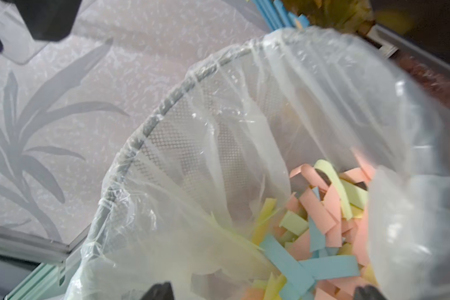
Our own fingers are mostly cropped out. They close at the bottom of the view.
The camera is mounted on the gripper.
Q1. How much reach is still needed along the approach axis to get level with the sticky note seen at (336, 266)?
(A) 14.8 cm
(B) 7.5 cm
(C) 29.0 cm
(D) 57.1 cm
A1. (A)

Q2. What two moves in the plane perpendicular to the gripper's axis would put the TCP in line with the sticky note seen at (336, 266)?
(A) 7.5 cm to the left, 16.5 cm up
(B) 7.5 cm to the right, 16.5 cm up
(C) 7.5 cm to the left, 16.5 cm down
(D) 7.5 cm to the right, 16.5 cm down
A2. (D)

